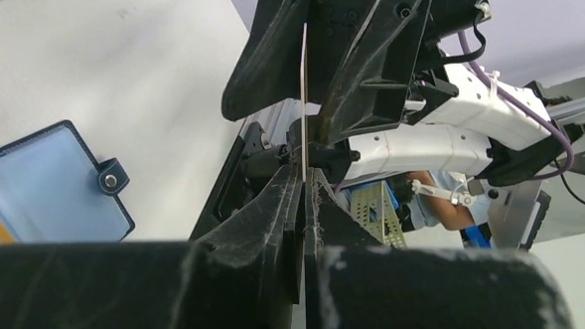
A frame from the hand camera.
Measured only along the gripper's pointing direction, how far away from the fingertips is the card holder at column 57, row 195?
Answer:
Around 4.9 centimeters to go.
State the lateral offset of the card holder with respect to the gripper tips.
Answer:
I'd say 17.8 centimeters left.
